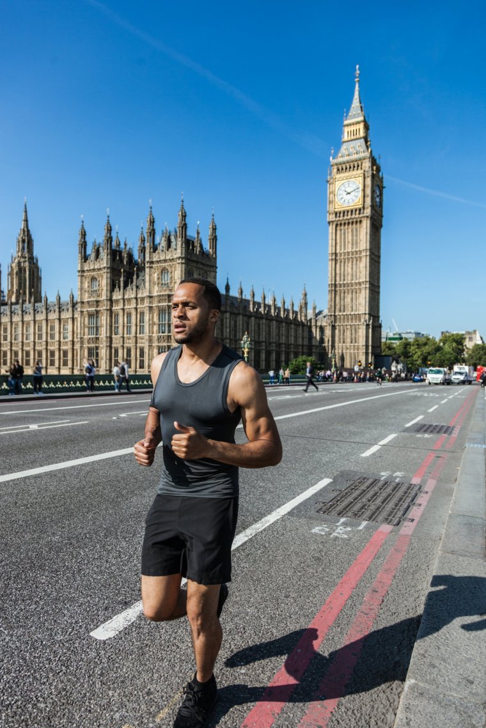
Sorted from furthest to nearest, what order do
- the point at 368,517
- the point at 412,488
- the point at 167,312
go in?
the point at 167,312, the point at 412,488, the point at 368,517

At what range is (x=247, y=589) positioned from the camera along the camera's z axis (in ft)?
11.6

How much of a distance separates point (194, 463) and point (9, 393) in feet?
75.4

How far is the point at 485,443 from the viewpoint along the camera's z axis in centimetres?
1013

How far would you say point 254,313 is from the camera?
69938 millimetres

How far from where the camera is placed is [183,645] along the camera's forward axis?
2.83 m

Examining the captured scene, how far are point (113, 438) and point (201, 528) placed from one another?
7.81 metres

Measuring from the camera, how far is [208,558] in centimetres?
224

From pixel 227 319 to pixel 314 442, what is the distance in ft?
178

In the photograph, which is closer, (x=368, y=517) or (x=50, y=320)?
(x=368, y=517)

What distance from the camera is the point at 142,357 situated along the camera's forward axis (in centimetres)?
5591

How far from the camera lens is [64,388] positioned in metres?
26.1

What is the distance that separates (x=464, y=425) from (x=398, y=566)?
11525 millimetres

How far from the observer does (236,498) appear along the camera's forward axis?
244 centimetres

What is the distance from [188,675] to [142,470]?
15.1 feet

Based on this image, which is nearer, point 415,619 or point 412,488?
point 415,619

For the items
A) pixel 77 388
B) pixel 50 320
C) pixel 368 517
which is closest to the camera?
pixel 368 517

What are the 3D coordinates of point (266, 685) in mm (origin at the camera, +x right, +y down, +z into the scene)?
(121, 1626, 2492)

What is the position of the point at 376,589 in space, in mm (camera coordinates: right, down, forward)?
(973, 1647, 3598)

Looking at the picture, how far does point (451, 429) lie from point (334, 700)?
12.1 m

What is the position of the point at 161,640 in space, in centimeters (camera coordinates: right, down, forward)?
(-47, 161, 287)

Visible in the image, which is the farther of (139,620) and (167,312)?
(167,312)

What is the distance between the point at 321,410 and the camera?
668 inches
